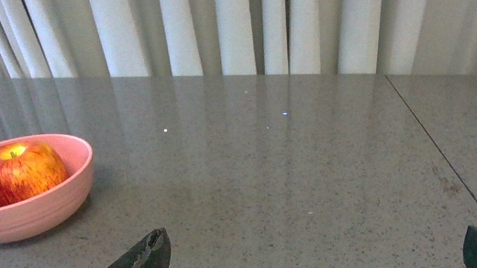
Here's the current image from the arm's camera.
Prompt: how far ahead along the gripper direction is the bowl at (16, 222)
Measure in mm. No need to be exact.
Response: 153

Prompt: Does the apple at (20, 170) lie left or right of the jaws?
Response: left

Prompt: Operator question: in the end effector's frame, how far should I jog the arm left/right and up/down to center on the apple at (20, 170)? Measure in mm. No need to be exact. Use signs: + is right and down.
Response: (-236, 104)

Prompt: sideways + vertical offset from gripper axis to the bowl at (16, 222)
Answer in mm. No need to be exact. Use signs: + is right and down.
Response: (-222, 128)

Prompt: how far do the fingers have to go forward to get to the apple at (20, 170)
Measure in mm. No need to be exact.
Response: 195

